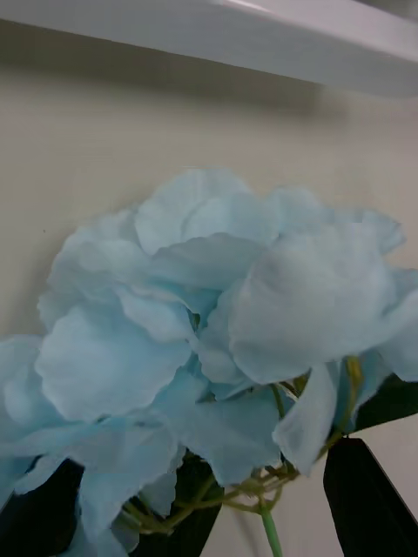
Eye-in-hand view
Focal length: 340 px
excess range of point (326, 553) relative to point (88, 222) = 5 cm
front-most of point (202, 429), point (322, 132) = Point (202, 429)
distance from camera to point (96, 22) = 9 cm
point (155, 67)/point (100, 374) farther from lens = Point (155, 67)
